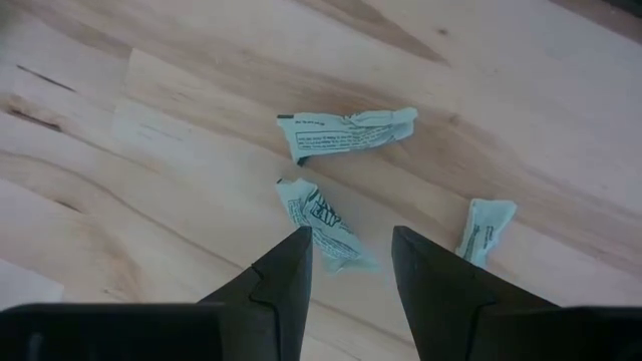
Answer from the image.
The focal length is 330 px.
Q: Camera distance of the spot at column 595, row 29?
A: 0.132 m
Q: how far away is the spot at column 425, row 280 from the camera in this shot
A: 0.079 m
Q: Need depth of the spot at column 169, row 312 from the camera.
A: 0.035 m
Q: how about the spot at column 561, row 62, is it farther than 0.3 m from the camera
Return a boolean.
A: false
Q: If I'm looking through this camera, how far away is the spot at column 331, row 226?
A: 0.148 m
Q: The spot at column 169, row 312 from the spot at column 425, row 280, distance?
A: 0.062 m
